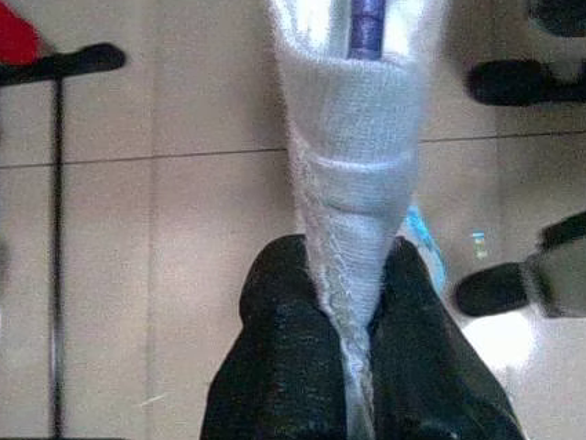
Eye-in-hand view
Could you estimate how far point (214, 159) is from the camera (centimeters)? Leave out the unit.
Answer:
90.9
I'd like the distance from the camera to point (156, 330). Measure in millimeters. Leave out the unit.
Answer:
885
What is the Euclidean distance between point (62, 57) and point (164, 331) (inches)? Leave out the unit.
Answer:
19.9
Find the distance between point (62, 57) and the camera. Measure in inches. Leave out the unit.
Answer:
38.0
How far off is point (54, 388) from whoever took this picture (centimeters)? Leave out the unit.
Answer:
89.7
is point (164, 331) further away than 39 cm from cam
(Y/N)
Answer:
Y.
